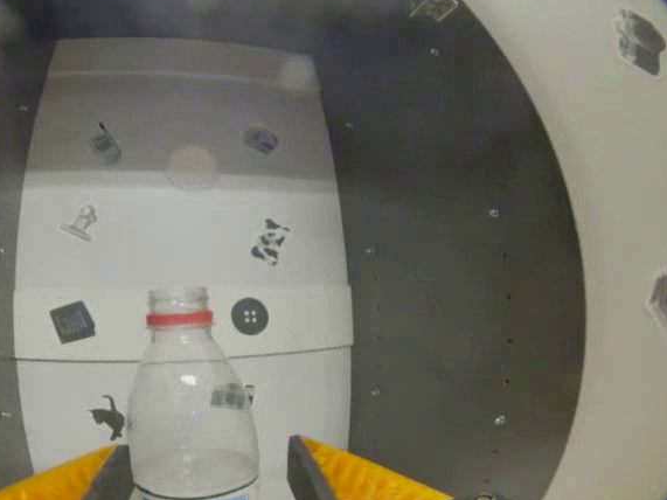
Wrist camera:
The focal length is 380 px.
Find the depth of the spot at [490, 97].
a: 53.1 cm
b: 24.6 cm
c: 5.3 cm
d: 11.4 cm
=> b: 24.6 cm
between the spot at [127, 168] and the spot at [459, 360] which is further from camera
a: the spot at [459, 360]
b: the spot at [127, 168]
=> b: the spot at [127, 168]
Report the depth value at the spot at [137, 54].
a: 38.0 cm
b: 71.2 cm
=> a: 38.0 cm
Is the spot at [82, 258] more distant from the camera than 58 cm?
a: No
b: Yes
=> a: No
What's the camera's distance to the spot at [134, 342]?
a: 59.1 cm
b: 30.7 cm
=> b: 30.7 cm
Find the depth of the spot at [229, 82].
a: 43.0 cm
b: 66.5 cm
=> a: 43.0 cm
